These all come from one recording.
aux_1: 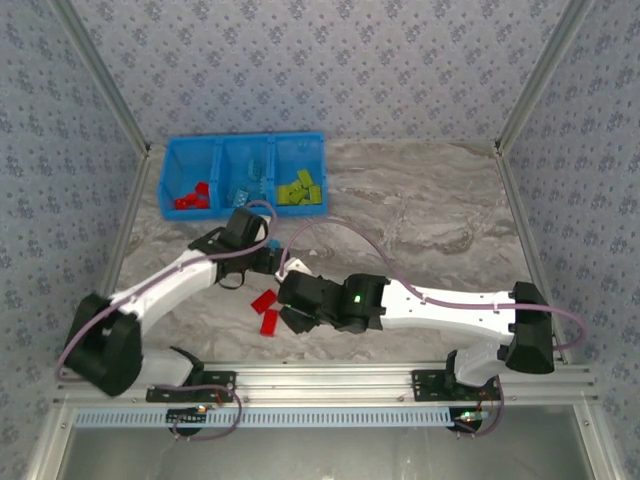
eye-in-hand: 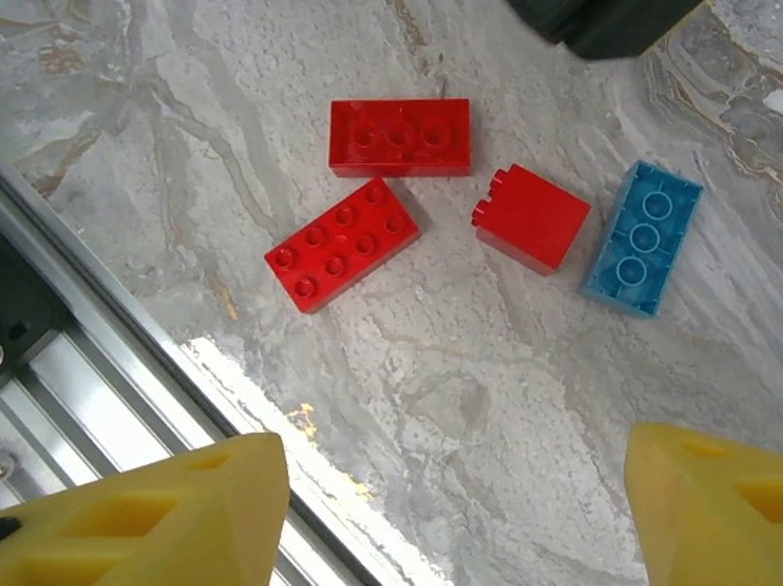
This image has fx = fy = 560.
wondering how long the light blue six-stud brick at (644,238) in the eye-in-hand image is 6.5 cm
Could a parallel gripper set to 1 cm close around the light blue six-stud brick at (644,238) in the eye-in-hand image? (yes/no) No
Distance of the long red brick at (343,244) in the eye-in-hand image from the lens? 24.9 cm
